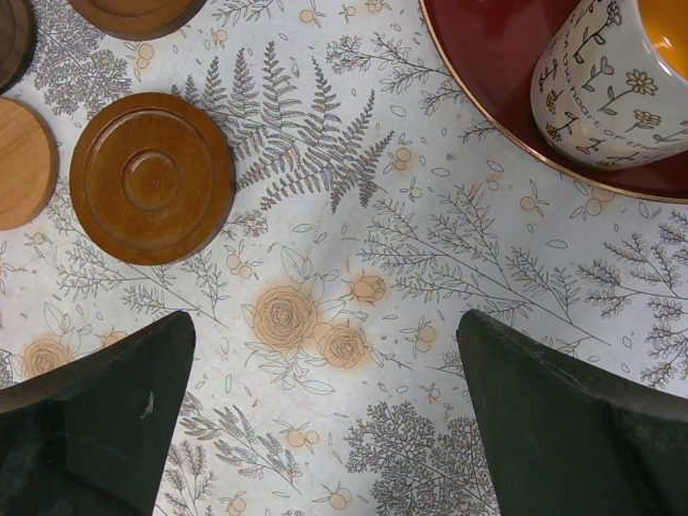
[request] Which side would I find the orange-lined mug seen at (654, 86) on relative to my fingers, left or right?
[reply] right
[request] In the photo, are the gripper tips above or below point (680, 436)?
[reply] above
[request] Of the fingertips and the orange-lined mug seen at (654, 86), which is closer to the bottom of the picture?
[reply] the fingertips
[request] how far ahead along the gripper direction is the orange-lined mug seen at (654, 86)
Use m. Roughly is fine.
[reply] 0.07
